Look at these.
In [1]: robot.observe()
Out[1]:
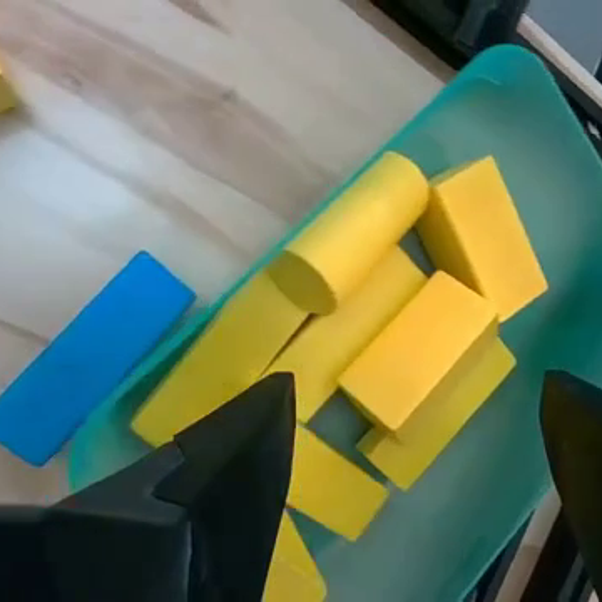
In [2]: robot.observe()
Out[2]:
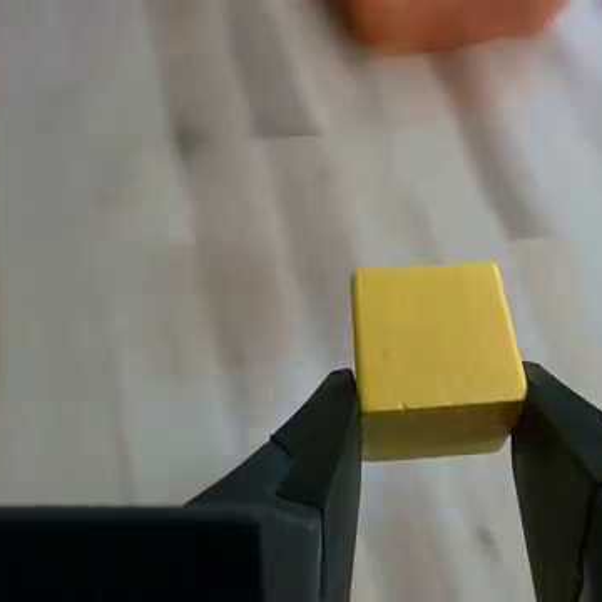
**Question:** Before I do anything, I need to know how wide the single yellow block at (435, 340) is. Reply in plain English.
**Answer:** The breadth of the single yellow block at (435, 340) is about 2.9 centimeters.

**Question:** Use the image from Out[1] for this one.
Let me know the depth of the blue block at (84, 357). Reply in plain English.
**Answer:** Measured from the camera, the blue block at (84, 357) is 17.6 centimeters away.

